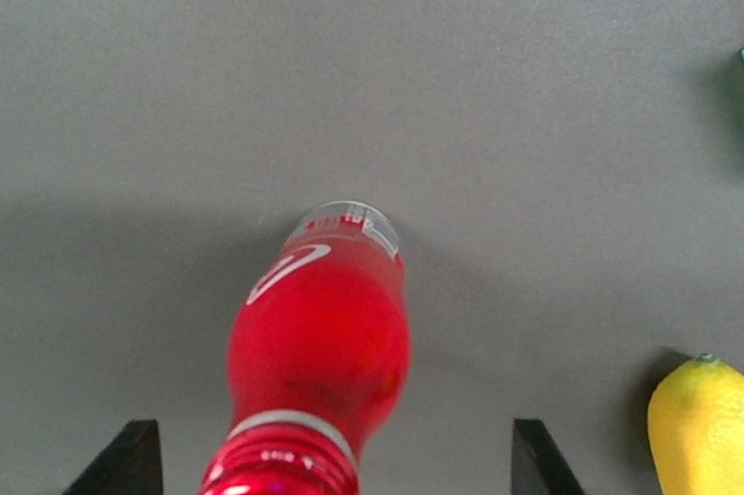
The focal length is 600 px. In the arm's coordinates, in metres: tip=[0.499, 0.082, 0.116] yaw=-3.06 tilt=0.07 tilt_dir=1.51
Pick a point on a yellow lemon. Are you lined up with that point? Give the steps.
Yellow lemon: at (721, 443)
Going straight down, the gripper lands at: (350, 285)
Gap right in the picture ≈ 0.157 m
Gap up in the picture ≈ -0.059 m
Picture right, in the arm's axes = (cos(yaw), sin(yaw)) = (cos(-3.06), sin(-3.06)) = (-0.997, -0.082)
Picture up, in the arm's axes = (-sin(yaw), cos(yaw)) = (0.082, -0.997)
Move = gap right × picture right + gap up × picture up = 0.157 × (-0.997, -0.082) + (-0.059) × (0.082, -0.997) = (-0.161, 0.046) m
Goal = tip + move = (0.499, 0.082) + (-0.161, 0.046) = (0.338, 0.128) m
Distance to move = √((-0.161)² + 0.046²) = 0.167 m
Lined up (within 0.02 m)? 0.167 ≥ 0.02, so no
